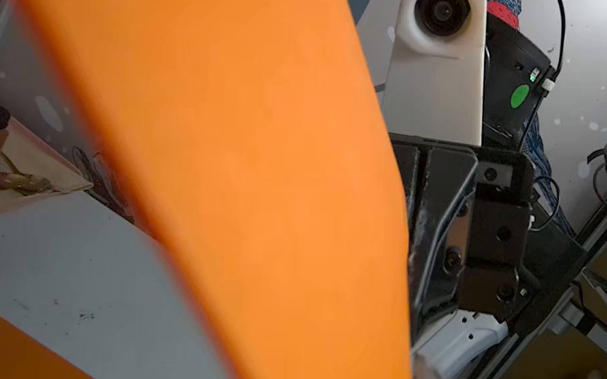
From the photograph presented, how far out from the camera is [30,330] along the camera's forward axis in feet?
2.023

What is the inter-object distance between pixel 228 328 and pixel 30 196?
31.56 inches

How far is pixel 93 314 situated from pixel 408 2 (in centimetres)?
62.5

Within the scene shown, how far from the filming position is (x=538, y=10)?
0.616 meters

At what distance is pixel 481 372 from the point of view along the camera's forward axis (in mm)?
794

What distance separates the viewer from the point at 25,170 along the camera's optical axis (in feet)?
2.564

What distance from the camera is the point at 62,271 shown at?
0.699 meters

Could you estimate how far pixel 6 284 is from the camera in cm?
64.7

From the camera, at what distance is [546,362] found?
2.663 ft

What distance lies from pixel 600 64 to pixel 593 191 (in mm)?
201

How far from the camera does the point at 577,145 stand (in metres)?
0.660

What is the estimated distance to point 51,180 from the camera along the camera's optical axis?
2.599 feet

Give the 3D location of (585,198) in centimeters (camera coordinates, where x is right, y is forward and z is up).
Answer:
(47.7, 68.2, -1.8)

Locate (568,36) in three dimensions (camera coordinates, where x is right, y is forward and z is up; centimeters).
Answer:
(41.5, 61.4, 22.3)

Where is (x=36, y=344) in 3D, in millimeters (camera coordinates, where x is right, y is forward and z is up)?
(-283, 605, -157)
